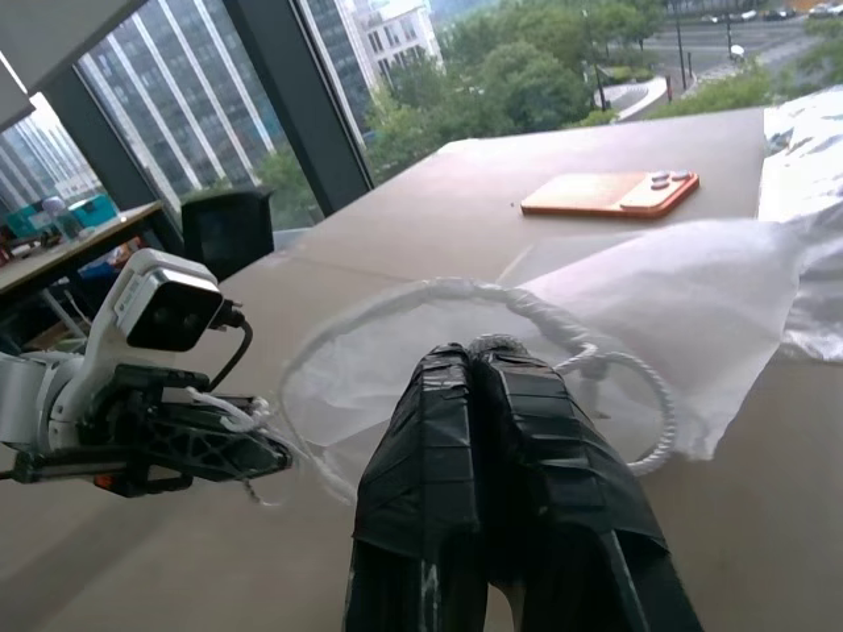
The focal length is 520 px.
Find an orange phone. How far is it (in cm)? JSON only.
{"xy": [642, 194], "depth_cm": 42.4}
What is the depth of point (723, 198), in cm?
39.0
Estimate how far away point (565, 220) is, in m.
0.462
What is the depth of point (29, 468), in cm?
24.3
